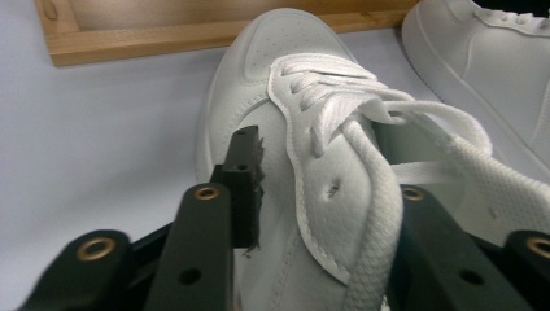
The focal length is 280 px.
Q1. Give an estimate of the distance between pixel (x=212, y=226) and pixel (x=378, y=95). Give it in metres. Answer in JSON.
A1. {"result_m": 0.087}

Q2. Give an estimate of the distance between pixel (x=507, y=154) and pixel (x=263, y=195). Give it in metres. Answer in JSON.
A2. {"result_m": 0.237}

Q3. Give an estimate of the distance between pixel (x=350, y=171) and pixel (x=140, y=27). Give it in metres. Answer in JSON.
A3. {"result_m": 0.207}

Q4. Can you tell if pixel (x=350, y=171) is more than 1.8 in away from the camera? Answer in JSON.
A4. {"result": true}

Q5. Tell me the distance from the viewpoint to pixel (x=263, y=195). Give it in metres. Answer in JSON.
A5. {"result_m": 0.104}

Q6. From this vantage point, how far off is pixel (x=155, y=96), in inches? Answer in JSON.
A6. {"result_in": 7.4}

